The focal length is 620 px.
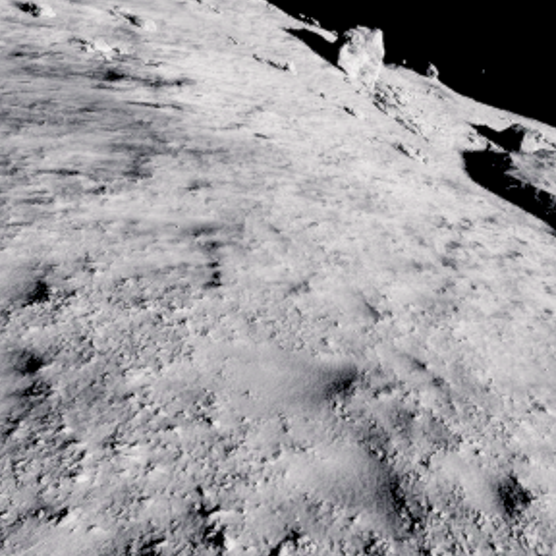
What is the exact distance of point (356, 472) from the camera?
184 inches

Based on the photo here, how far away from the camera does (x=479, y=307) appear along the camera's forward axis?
10.2 metres

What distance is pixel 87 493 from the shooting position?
149 inches

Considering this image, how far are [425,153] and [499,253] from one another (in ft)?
58.9

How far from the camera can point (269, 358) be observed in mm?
6214

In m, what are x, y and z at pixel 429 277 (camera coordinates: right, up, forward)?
(2.75, -0.04, 11.04)

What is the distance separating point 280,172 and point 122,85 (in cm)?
734

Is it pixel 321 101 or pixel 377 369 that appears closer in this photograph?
pixel 377 369

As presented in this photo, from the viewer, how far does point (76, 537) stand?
3.44 meters

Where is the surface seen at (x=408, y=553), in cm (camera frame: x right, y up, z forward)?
(89, -187, 392)

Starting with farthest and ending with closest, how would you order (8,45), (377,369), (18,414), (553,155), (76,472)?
(553,155) > (8,45) > (377,369) > (18,414) > (76,472)

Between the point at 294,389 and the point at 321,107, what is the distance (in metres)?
27.1

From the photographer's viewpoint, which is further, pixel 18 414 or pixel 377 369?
pixel 377 369

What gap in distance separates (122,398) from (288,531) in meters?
1.80

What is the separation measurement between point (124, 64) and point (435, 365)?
19.5m

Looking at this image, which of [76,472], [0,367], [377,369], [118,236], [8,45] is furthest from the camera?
[8,45]

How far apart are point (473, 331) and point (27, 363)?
622cm

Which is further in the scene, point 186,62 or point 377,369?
point 186,62

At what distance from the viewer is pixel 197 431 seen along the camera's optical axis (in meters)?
4.70

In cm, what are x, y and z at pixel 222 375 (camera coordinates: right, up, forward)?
(-49, -92, 564)

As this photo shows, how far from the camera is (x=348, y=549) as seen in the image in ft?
12.5

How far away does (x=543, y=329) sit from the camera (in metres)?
10.3

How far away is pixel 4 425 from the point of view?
4281 mm
